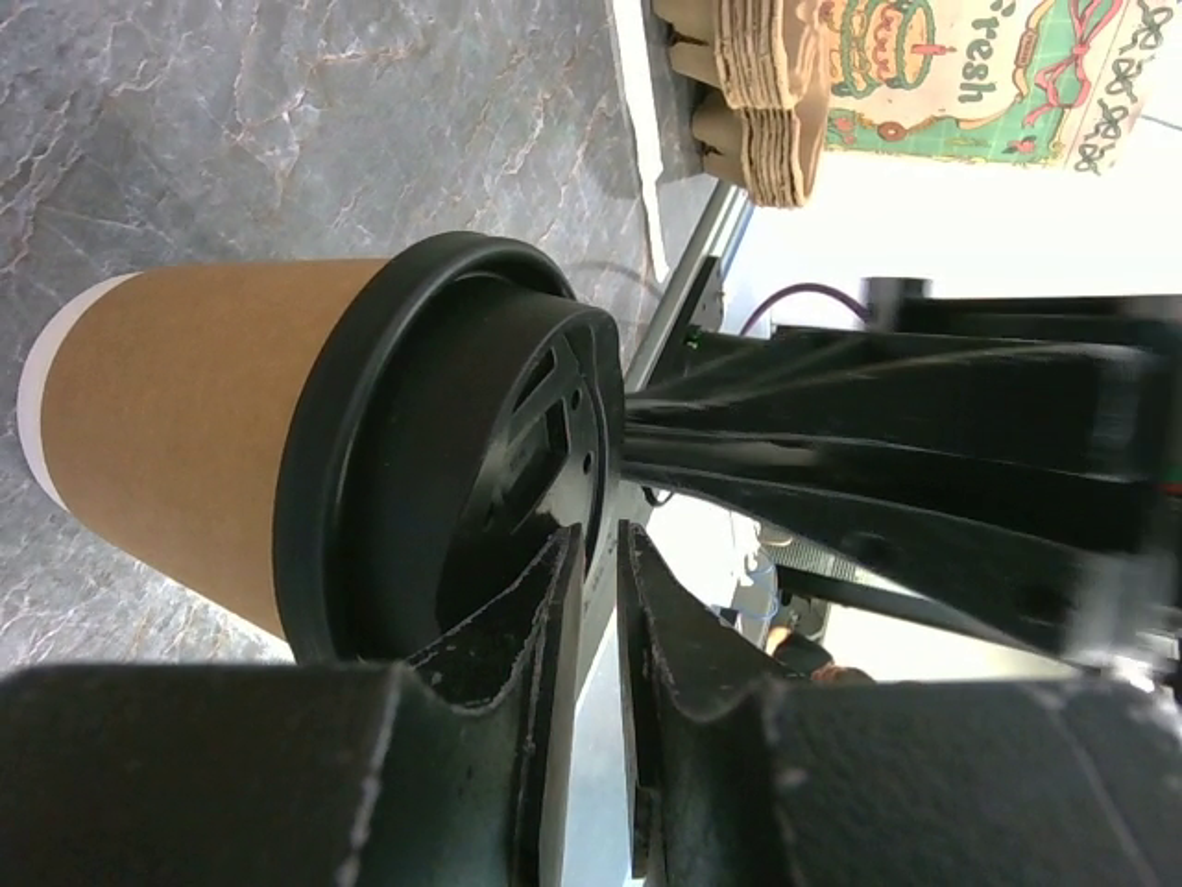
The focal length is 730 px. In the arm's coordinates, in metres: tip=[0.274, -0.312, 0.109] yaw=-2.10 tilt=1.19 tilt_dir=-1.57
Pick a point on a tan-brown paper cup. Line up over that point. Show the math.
Tan-brown paper cup: at (161, 383)
Spot straight below the gripper: (576, 532)
Error right in the picture ≈ -0.048 m
Error up in the picture ≈ 0.039 m
Picture right, in the arm's axes = (cos(yaw), sin(yaw)) = (cos(-2.10), sin(-2.10)) = (-0.505, -0.863)
Picture up, in the arm's axes = (-sin(yaw), cos(yaw)) = (0.863, -0.505)
Move = error right * picture right + error up * picture up = -0.048 * (-0.505, -0.863) + 0.039 * (0.863, -0.505) = (0.058, 0.022) m
New position = tip + move = (0.274, -0.312) + (0.058, 0.022) = (0.332, -0.290) m
Length of the move = sqrt(0.058^2 + 0.022^2) = 0.062 m
Lined up before moving (within 0.02 m)? 0.062 >= 0.02, so no
